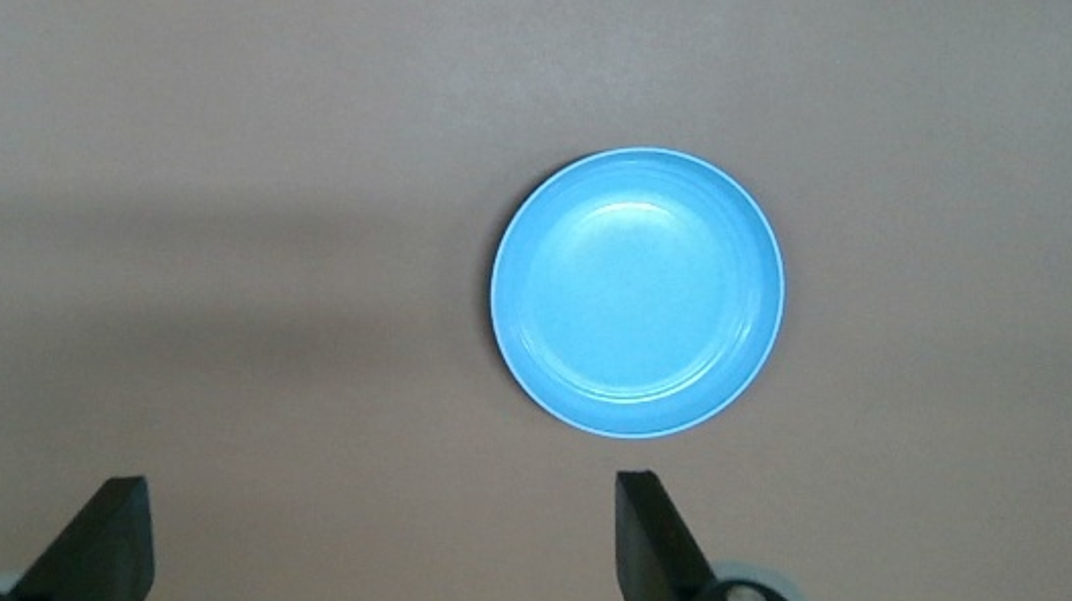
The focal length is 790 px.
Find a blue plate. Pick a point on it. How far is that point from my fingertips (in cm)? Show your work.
Where the fingertips would meet: at (384, 483), depth ≈ 16.4 cm
Blue plate: at (638, 280), depth ≈ 54.2 cm
Ahead = object depth − fingertip depth = 54.2 − 16.4 = 37.8 cm
Right of the fingertips ≈ 15.0 cm
Down from the fingertips ≈ -0.2 cm
Total distance = √(ahead² + right² + down²) = √(37.8² + 15.0² + (-0.2)²) = 40.7 cm
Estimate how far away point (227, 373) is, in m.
0.55
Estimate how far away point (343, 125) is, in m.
0.53
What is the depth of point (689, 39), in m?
0.53
